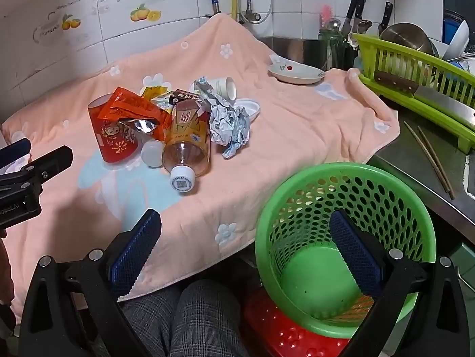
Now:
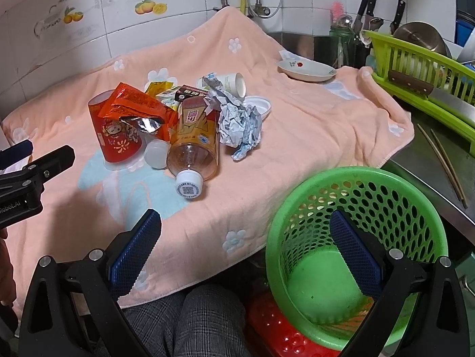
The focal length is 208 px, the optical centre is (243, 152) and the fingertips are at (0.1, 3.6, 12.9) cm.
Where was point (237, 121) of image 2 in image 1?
[226, 121]
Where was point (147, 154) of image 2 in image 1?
[144, 153]
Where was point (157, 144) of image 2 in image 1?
[153, 143]
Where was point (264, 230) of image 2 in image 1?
[254, 224]
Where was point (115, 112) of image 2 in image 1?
[113, 114]
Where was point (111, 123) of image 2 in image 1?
[110, 125]
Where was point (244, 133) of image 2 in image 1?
[233, 132]
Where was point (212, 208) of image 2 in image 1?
[205, 202]
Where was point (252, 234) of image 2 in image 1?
[243, 227]
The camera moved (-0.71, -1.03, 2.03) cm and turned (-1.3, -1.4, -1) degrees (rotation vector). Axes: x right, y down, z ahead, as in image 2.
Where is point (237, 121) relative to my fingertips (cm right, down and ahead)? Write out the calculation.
Same point in image 1: (226, 121)
Lens distortion: small
Corrected for the turn = (226, 121) rotated by (1.3, 1.4, 1) degrees = (232, 116)
Disparity in x = 232 − 237 = -5 px, too small to triangulate
Depth by eye ≈ 26.4 cm
Right of the camera = (x − centre x) × depth ÷ focal length = (237 − 243) × 26.4 ÷ 208 = -0.8 cm
Down from the camera = (y − centre y) × depth ÷ focal length = (121 − 152) × 26.4 ÷ 208 = -3.9 cm
From the fingertips = (right, down, depth) − fingertips = (-0.8, -3.9, 26.4) − (0.1, 3.6, 12.9) = (-0.9, -7.5, 13.5) cm
Between the fingers? no
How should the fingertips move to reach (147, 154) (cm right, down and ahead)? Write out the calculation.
Same point in image 1: (144, 153)
Lens distortion: small
Corrected for the turn = (144, 153) rotated by (1.3, 1.4, 1) degrees = (150, 147)
Disparity in y = 147 − 154 = -7 px, too small to triangulate
Depth by eye ≈ 27.3 cm
Right of the camera ≈ -13.5 cm
Down from the camera ≈ 0.3 cm
From the fingertips = (right, down, depth) − fingertips = (-13.5, 0.3, 27.3) − (0.1, 3.6, 12.9) = (-13.6, -3.3, 14.4) cm
Between the fingers? no
